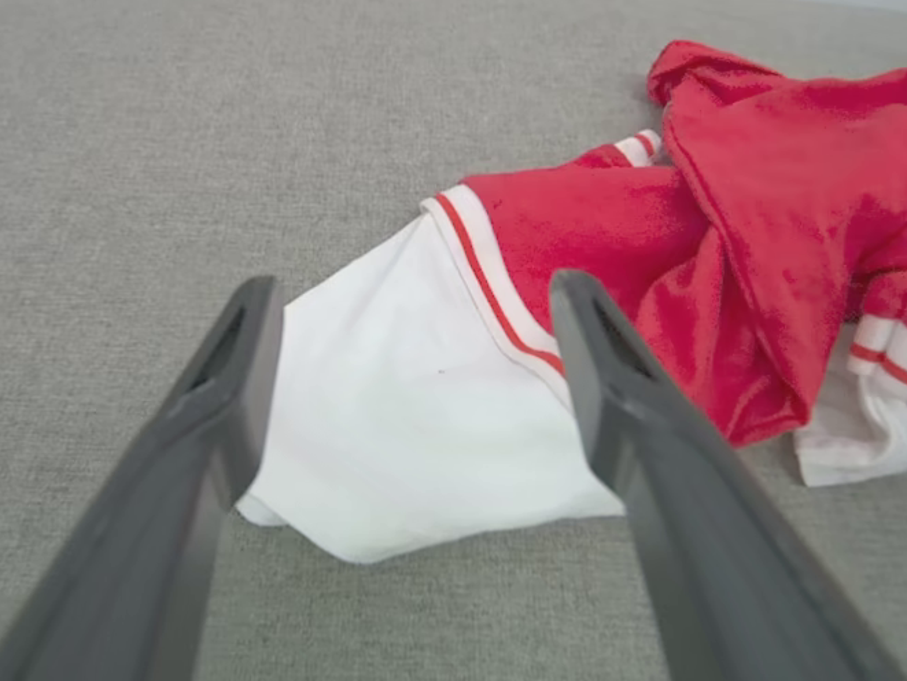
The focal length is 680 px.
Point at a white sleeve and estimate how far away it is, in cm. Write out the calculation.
Pixel: (397, 402)
Edges: (283, 525), (526, 354)
Apparent size = sqrt((526 - 283)^2 + (525 - 354)^2) = 297 px
Physical size: about 8.9 cm
Distance from the camera = focal length * physical size / apparent size = 680 * 8.9 / 297 = 20.4 cm
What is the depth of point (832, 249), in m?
0.202
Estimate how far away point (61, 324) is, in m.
0.230
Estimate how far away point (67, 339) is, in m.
0.227
